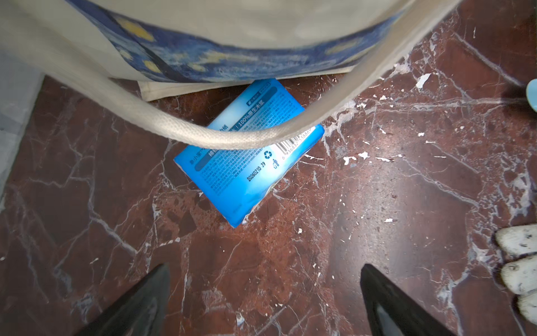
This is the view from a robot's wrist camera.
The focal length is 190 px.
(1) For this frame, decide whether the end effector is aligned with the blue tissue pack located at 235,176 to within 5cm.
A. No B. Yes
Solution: B
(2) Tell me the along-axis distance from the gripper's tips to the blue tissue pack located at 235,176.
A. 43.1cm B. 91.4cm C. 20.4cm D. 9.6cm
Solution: D
